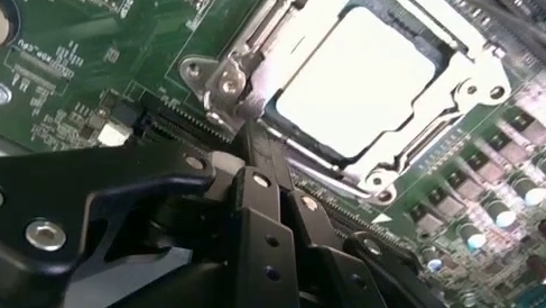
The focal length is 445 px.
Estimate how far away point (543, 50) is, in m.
0.15
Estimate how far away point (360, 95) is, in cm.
15.1
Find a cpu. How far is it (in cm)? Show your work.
Position in the image: (357, 78)
Edges: (316, 140), (400, 34)
Span in the image = √((400 - 316)² + (140 - 34)²) = 135 px
Real span ≈ 4.4 cm
Distance = focal length · real span / span in the image = 445 · 4.4 / 135 = 14.5 cm
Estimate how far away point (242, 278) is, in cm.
7.7
